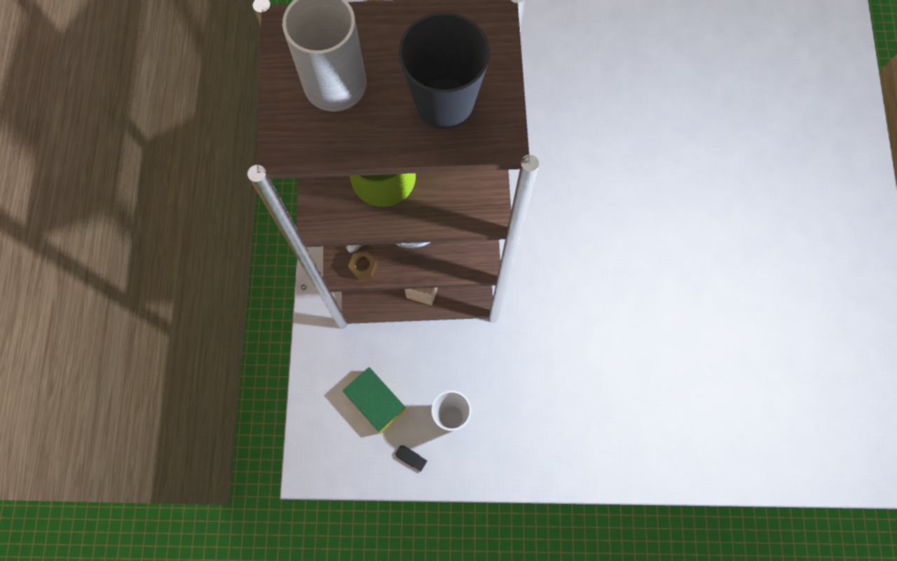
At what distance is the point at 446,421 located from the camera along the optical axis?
1.424m

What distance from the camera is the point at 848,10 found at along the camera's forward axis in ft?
5.464

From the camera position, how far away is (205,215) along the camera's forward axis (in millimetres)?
2032

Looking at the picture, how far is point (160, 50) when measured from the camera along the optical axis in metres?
1.706

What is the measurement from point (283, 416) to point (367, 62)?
5.529 ft

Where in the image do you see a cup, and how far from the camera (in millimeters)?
(444, 65), 822 millimeters

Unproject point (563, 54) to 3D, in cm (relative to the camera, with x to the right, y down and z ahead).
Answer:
(23.8, -46.7, 163.7)

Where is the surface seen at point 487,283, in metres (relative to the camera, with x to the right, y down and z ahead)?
(0.061, 0.005, 1.253)

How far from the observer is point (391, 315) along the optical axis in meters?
1.467

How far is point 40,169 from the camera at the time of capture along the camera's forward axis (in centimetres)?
121.8

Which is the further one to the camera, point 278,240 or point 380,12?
point 278,240

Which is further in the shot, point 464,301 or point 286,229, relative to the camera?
point 464,301

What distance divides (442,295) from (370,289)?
0.818 feet

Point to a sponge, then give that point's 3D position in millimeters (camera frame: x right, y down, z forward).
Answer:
(374, 400), at (-131, 211, 1400)

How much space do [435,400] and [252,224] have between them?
137.7cm

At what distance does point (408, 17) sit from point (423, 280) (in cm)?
48.0

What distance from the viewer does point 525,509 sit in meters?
2.284

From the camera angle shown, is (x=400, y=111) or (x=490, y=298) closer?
(x=400, y=111)

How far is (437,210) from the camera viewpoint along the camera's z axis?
1045 millimetres
